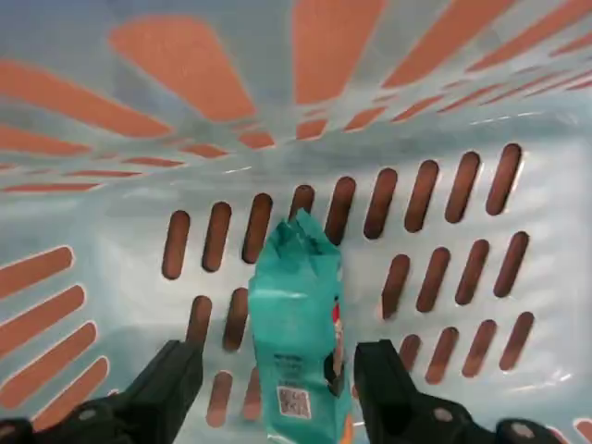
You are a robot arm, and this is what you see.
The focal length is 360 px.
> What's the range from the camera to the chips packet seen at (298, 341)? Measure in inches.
6.1 inches
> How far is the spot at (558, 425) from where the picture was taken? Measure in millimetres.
196 millimetres
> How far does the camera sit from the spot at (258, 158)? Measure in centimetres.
17.2 centimetres
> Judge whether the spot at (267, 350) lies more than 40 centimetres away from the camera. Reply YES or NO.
NO
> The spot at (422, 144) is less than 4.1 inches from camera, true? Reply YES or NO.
NO
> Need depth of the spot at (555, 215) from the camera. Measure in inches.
7.4 inches
